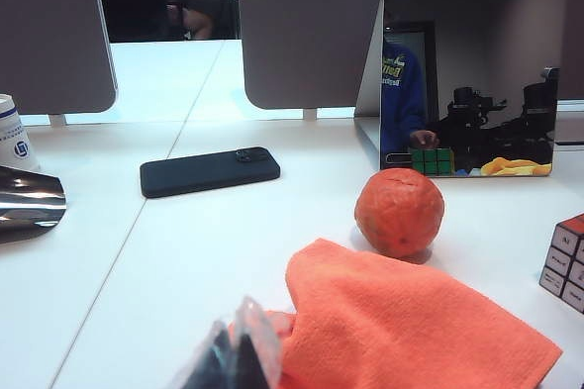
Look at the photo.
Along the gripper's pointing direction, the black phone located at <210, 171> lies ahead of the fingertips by 0.399 metres.
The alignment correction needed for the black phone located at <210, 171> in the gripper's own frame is 0.072 metres left and 0.180 metres down.
